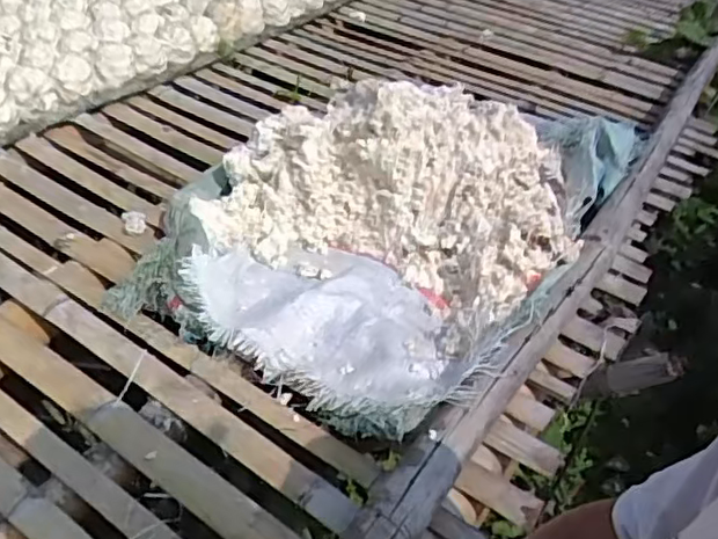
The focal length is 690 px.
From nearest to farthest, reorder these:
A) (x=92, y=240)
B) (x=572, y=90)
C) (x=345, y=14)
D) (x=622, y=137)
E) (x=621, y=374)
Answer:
1. (x=621, y=374)
2. (x=92, y=240)
3. (x=622, y=137)
4. (x=572, y=90)
5. (x=345, y=14)

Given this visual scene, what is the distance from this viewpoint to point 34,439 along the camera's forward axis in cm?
75.4

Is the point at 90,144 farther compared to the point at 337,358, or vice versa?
the point at 90,144

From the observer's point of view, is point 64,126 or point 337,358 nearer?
point 337,358

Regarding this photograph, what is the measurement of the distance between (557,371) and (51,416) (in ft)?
2.036

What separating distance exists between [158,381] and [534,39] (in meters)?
1.465

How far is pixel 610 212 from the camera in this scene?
1.092m

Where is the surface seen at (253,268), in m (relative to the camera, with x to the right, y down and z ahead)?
(-0.150, -0.002, 0.979)

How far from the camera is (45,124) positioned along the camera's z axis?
4.184ft

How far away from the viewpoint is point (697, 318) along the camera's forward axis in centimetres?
209.3

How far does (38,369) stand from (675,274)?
2081 millimetres

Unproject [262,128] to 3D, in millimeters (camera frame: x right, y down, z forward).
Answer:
(-152, -223, 1089)

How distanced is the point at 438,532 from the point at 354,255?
1.471ft

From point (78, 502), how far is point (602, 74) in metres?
1.491

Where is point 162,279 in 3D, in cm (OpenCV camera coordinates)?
(-25.6, 1.4, 90.4)

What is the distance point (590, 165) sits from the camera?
3.714 ft

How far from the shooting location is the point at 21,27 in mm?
1436

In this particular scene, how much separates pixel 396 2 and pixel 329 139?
1.156m

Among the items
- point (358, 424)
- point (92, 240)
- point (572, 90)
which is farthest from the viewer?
point (572, 90)

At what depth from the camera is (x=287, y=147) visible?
1.056 meters

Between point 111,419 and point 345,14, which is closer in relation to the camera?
point 111,419

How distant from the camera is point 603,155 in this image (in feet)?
3.747

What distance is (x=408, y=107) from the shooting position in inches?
40.80
